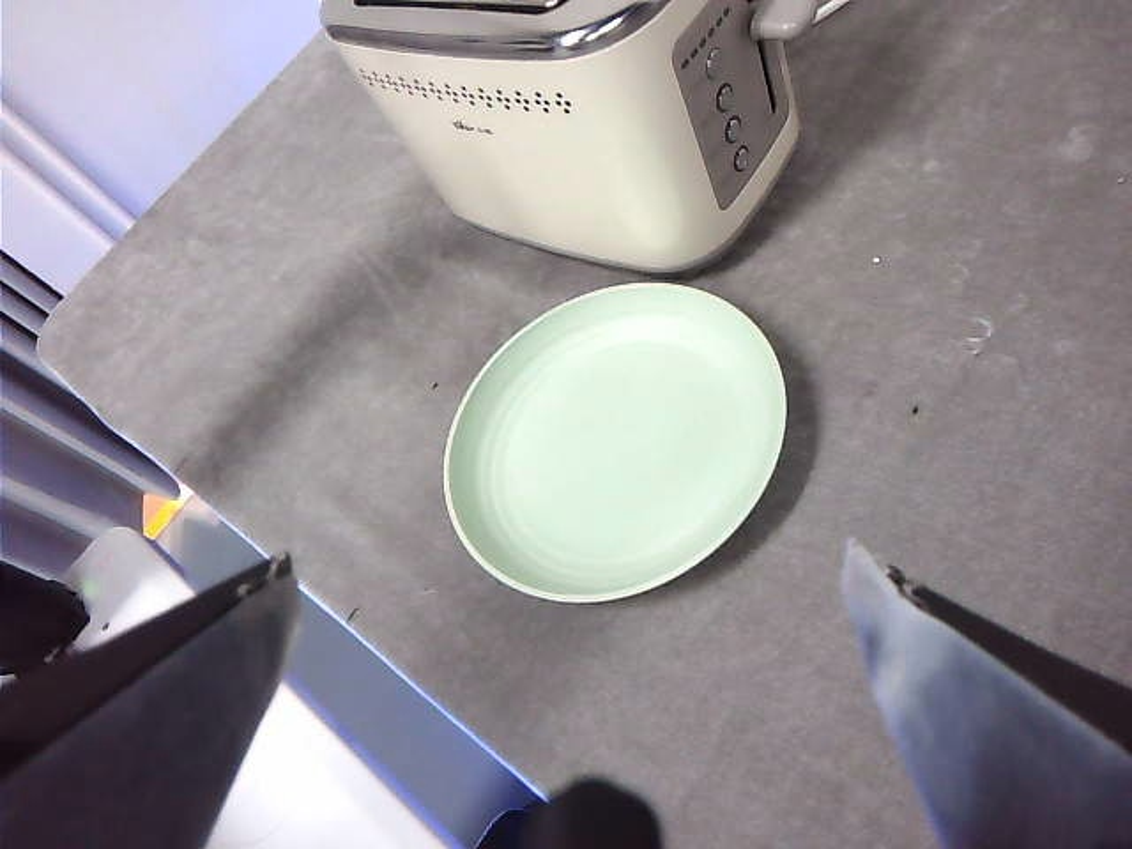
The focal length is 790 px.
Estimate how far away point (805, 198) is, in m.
0.501
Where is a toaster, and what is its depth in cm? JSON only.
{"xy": [604, 131], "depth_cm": 40.1}
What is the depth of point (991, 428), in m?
0.382
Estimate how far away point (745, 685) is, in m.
0.367
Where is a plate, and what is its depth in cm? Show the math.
Pixel: (614, 437)
Edge pixels: (474, 558), (754, 325)
Apparent span = √((754 − 474)² + (558 − 325)²) = 364 px
Real span ≈ 20.0 cm
Depth = focal length × real span ÷ apparent span = 790 × 20.0 ÷ 364 = 43.4 cm
